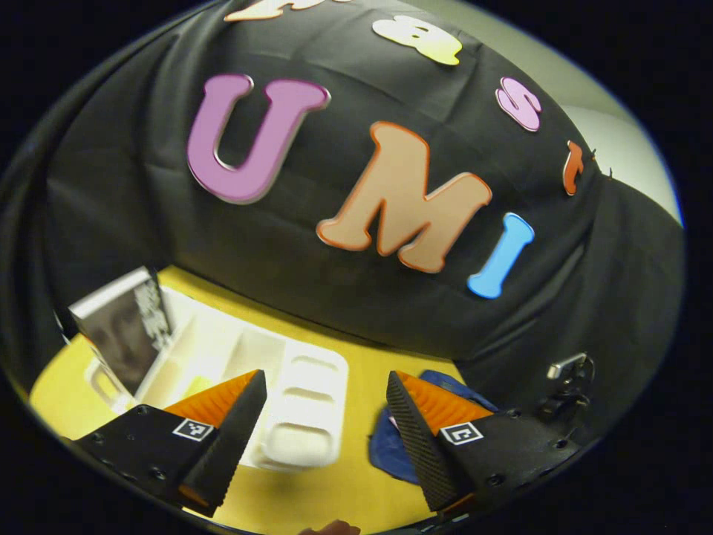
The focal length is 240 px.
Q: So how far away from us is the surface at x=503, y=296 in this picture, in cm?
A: 69.1
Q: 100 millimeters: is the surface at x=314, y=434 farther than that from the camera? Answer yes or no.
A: Yes
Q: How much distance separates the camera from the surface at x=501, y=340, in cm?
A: 76.8
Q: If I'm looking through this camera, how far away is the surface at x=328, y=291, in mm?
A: 617
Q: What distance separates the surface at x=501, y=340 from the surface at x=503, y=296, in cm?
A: 23.4
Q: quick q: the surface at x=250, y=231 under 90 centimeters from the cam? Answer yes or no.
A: Yes
